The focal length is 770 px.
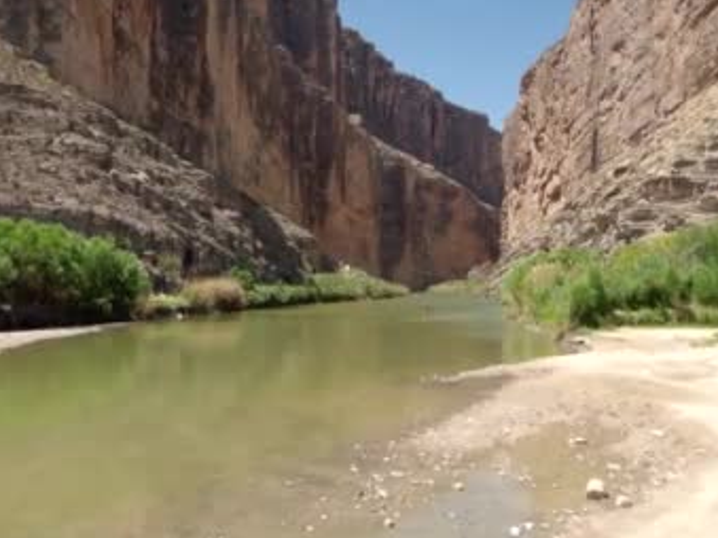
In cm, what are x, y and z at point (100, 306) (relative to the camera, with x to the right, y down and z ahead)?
(-926, 132, 2738)

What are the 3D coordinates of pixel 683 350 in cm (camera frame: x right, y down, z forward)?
(671, 168, 1632)

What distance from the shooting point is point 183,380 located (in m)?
14.2

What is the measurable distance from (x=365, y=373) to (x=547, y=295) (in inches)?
581

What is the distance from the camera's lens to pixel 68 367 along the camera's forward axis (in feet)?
52.3

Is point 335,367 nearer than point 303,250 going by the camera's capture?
Yes

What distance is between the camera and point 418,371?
49.1 feet

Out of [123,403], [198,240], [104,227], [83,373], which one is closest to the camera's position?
[123,403]

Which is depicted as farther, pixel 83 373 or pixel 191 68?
pixel 191 68

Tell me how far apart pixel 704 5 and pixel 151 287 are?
115 ft

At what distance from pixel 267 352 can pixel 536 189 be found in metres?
60.5

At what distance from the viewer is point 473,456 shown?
27.4 feet

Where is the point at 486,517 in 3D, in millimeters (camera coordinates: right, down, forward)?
(1027, 2020, 6388)

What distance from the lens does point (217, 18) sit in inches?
2381

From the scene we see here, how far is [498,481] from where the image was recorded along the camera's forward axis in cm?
739

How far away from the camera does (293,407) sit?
11249 millimetres

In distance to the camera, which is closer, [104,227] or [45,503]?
[45,503]

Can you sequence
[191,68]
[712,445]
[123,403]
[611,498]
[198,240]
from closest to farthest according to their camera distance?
[611,498] < [712,445] < [123,403] < [198,240] < [191,68]

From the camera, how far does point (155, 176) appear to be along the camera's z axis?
39333mm

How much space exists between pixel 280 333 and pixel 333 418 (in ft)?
48.4

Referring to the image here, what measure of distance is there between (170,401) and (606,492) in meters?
7.24

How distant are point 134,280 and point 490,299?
1147 inches

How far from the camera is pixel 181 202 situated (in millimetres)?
39608
